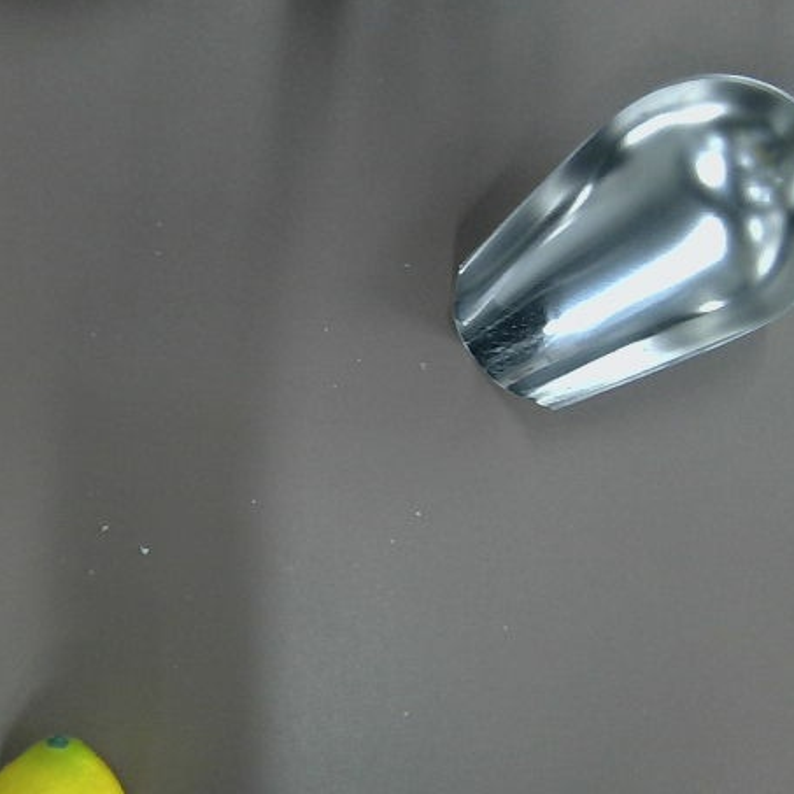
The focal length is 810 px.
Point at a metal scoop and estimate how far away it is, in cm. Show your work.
Location: (687, 225)
Endpoints: (638, 102), (738, 336)
Apparent span = sqrt((738 - 638)^2 + (336 - 102)^2) = 254 px
True span ≈ 9.7 cm
Depth = focal length * true span / apparent span = 810 * 9.7 / 254 = 30.9 cm
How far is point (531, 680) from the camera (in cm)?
35.0
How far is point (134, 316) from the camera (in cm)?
34.6
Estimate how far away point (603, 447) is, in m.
0.35
